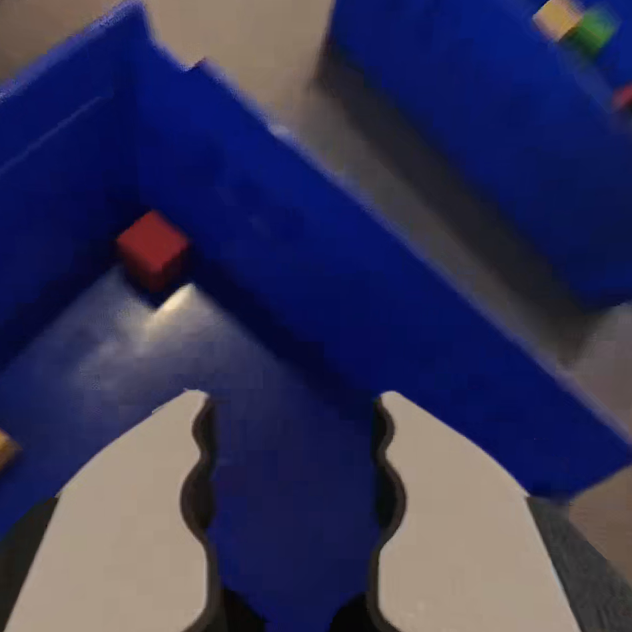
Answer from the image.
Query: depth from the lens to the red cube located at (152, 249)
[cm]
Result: I'd estimate 28.2 cm.
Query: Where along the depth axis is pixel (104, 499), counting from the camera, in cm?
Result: 8.6 cm.
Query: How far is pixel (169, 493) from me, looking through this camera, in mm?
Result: It's about 88 mm away.
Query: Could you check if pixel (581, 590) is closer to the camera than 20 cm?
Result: Yes
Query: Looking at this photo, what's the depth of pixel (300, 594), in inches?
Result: I'd say 10.0 in.
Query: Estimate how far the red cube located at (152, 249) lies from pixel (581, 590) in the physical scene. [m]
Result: Somewhere around 0.253 m.
